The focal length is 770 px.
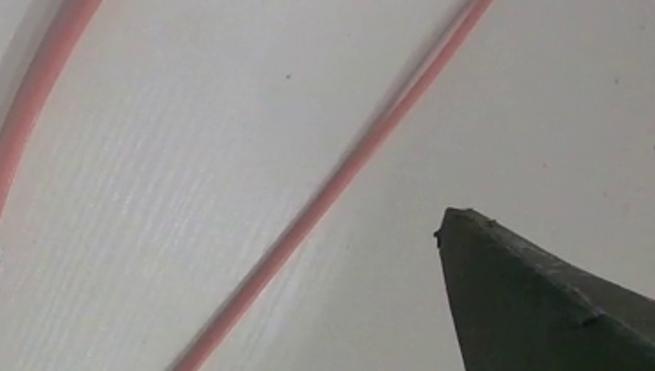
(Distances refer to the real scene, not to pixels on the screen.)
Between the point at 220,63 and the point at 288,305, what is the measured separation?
0.301 feet

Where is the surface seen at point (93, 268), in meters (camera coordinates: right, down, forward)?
(-0.073, 0.026, 0.232)

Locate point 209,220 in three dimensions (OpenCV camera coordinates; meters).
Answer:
(-0.039, 0.011, 0.250)

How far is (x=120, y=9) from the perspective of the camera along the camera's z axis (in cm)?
21.6

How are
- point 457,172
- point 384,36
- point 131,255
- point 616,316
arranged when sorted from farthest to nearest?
point 457,172 > point 384,36 > point 131,255 > point 616,316

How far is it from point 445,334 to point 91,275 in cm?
15.3

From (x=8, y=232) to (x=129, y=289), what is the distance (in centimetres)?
4.4

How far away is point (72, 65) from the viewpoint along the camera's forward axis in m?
0.212

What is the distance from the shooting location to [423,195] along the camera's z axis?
0.299 m

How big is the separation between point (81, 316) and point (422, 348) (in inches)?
5.63

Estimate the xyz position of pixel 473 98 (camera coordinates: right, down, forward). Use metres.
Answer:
(0.054, -0.033, 0.300)

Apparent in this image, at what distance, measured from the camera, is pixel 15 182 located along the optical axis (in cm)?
21.2

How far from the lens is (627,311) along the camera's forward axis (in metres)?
0.100

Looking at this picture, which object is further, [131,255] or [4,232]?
[131,255]

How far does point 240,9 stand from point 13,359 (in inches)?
5.04

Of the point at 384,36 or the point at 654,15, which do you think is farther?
the point at 654,15

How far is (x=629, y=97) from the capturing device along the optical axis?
349 mm

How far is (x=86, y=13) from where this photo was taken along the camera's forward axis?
0.691 feet

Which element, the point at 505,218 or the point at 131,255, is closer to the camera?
the point at 131,255

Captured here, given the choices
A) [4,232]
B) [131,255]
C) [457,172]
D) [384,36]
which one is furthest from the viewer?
[457,172]

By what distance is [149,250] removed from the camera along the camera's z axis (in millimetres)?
241

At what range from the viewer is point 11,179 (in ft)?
0.692
